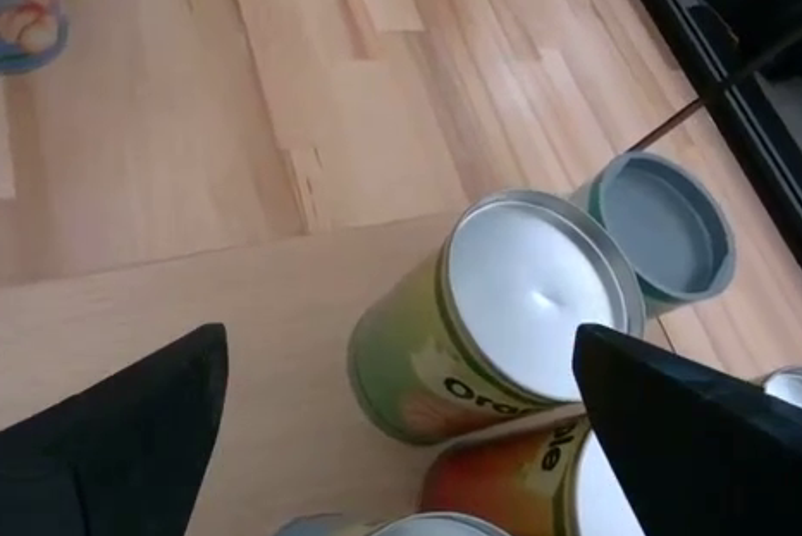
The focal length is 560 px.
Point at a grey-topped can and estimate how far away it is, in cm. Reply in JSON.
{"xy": [646, 200], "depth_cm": 22.6}
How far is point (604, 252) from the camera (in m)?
0.180
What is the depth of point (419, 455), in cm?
23.4
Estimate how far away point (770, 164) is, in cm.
45.1
